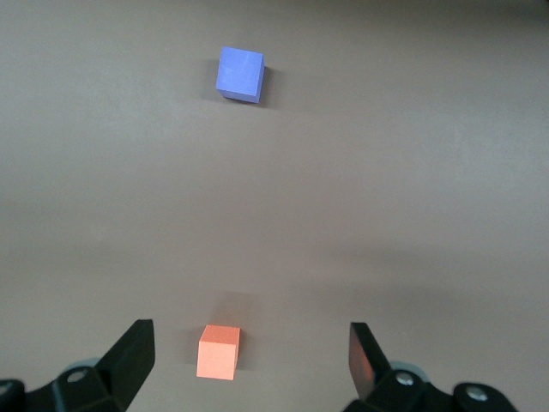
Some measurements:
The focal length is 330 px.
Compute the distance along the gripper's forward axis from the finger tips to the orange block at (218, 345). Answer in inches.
13.9 inches.
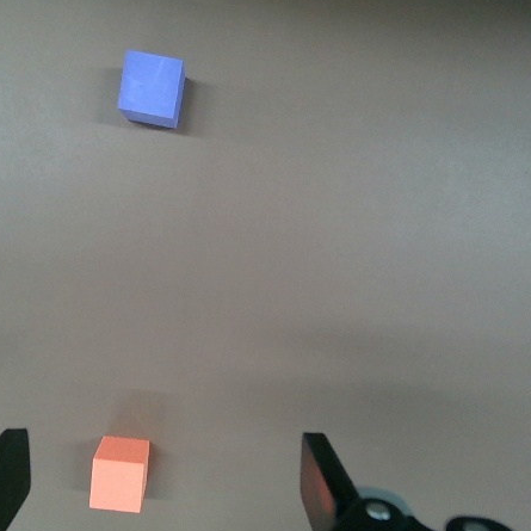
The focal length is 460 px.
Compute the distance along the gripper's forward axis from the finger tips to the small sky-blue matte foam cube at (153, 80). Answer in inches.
13.3 inches.
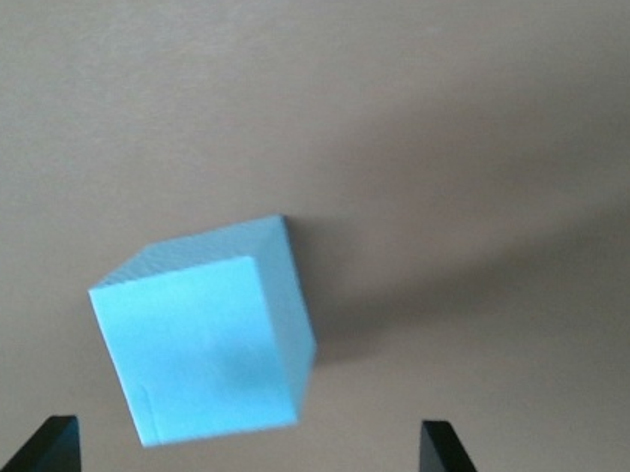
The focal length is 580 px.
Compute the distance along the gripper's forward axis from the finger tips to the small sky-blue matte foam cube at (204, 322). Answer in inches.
0.8 inches.
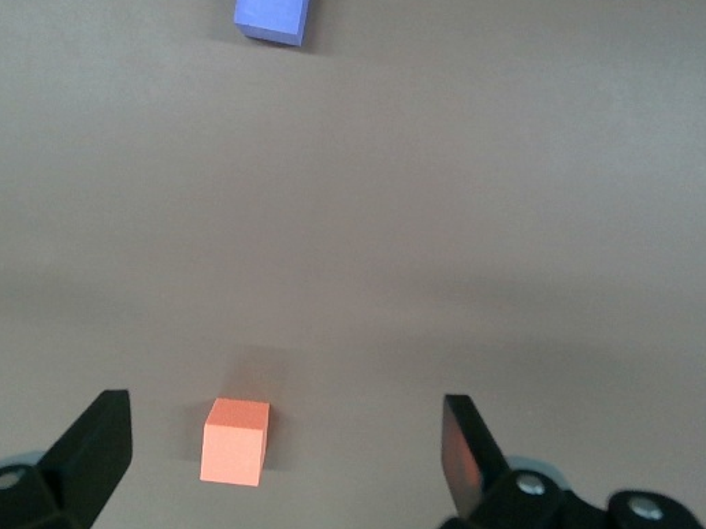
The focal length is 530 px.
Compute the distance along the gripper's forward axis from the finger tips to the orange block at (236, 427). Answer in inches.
14.0 inches.
